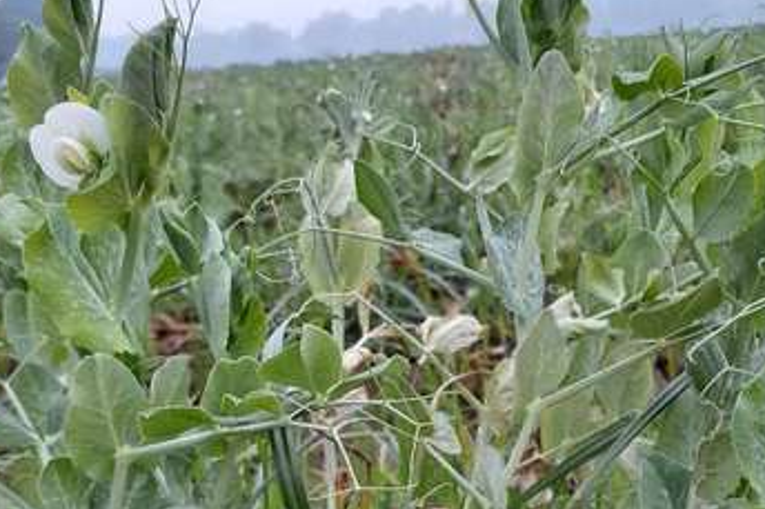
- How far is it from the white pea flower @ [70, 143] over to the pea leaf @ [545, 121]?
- 15.5 cm
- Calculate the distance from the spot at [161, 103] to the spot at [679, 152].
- 21.7 cm
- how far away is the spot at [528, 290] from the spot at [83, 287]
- 15.4 cm
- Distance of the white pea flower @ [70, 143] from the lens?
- 56.1 cm
